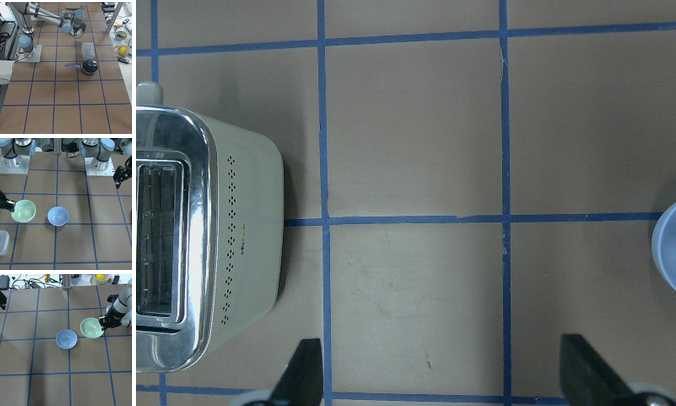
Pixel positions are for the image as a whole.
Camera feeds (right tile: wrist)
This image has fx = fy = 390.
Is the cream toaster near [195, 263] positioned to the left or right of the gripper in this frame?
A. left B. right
A. left
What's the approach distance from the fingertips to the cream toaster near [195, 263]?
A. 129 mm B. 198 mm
B. 198 mm
